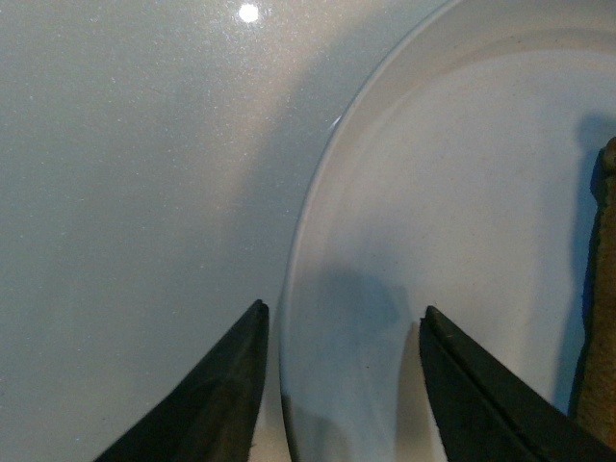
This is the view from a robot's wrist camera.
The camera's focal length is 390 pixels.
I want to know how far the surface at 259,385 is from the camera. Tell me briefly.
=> 3.5 inches, roughly.
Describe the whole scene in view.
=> A pale, round plate with a raised rim sits on a smooth, light grey surface that reflects a bright spot of light. Part of a brown object shows at the right edge, lying over the plate. Two dark gripper fingers reach in from the bottom of the view.
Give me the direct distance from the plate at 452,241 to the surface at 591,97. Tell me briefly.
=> Roughly 2.6 inches in a straight line.
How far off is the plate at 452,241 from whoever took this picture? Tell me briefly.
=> Depth: 4.3 inches.
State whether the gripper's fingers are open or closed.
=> The gripper's fingers are open, with a gap between them.
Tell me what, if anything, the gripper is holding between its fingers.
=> I can't see anything held between the gripper's fingers.
